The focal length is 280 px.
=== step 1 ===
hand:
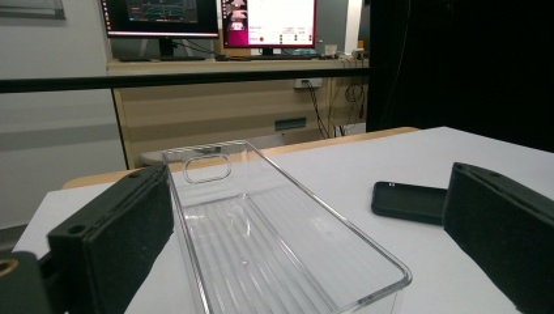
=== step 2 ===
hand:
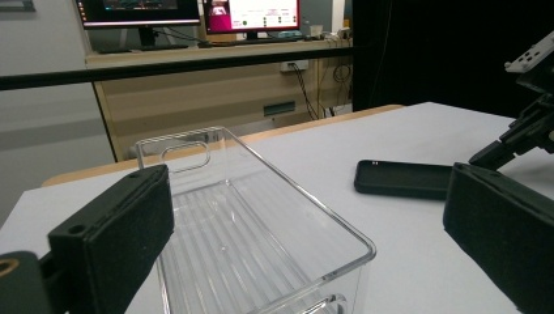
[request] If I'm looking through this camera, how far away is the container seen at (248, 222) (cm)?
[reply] 28.6
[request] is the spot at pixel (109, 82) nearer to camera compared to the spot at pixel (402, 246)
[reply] No
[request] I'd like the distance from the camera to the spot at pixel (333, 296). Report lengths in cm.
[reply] 13.6
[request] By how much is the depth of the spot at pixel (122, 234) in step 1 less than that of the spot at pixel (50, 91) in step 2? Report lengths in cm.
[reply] 108.6
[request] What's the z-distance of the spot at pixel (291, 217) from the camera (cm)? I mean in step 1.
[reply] 26.0
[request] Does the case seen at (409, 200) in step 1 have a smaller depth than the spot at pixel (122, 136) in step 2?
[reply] Yes
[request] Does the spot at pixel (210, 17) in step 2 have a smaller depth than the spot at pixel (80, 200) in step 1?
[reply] No
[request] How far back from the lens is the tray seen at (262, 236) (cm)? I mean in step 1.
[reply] 29.0
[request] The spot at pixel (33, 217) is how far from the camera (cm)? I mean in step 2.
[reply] 31.5
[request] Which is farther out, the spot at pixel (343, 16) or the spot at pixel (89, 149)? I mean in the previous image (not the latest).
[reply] spot at pixel (343, 16)
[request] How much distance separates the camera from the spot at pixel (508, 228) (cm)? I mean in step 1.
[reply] 7.0
